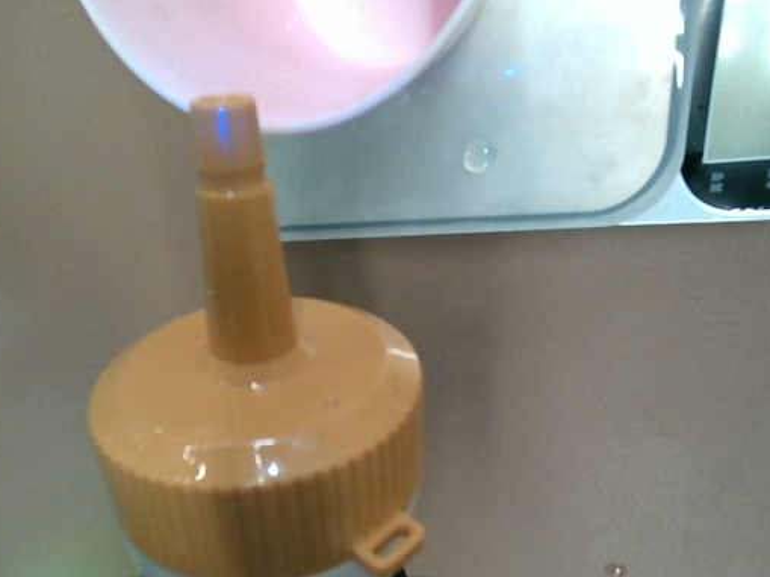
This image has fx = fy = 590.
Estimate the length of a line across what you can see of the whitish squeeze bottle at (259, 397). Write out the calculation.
Actual size ≈ 4.7 cm
Endpoints: (91, 399), (422, 396)
Size in pixels = √((422 - 91)² + (399 - 396)²) = 331 px
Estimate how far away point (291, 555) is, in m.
0.07
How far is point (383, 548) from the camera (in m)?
0.08
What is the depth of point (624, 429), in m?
0.23
